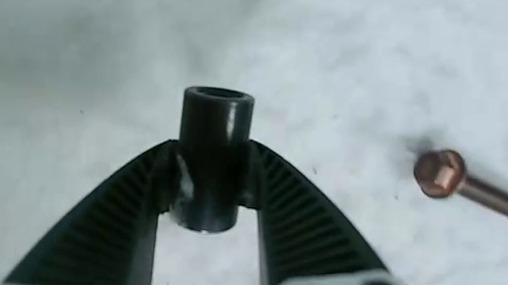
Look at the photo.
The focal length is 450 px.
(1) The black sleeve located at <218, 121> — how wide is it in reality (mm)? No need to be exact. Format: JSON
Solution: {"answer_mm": 19}
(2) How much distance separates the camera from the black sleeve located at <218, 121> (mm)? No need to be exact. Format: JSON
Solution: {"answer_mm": 118}
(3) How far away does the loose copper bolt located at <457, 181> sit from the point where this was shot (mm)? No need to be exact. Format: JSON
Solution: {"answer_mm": 158}
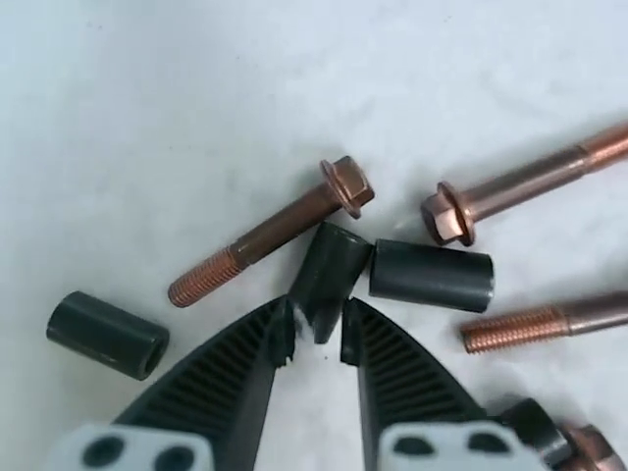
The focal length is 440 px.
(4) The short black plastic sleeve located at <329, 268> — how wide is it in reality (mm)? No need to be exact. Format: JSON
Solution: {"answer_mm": 16}
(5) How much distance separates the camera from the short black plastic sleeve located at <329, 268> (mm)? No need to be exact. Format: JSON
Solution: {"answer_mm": 126}
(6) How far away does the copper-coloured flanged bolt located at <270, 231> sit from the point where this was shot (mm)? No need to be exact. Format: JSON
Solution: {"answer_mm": 130}
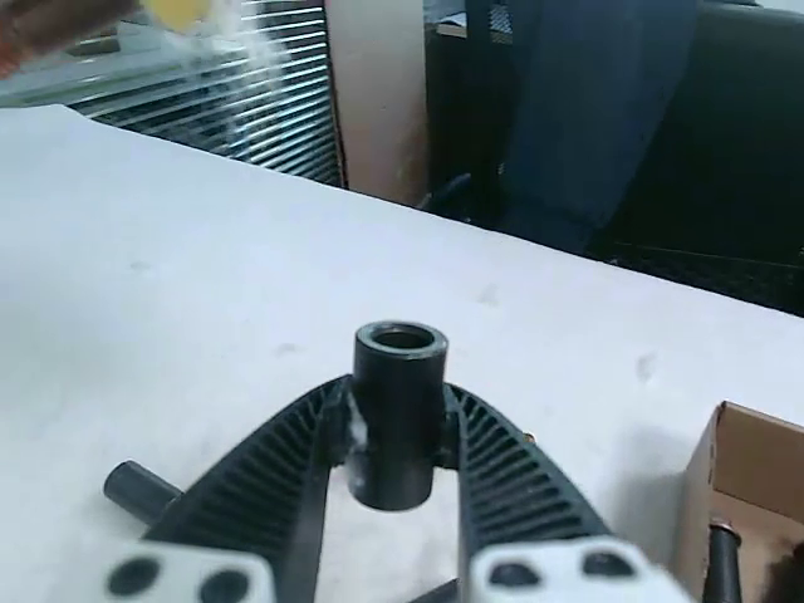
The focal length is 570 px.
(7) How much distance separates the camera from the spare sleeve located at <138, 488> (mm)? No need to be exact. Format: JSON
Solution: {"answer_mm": 235}
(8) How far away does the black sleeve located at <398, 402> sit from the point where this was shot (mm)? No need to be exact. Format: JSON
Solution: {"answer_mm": 115}
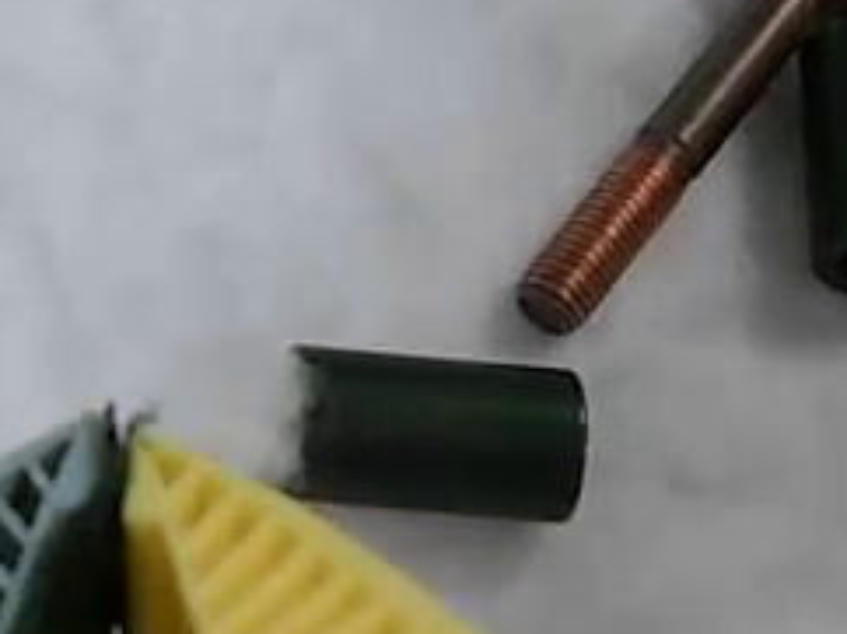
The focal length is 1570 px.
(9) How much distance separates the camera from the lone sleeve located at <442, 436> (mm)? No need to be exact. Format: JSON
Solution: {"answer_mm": 177}
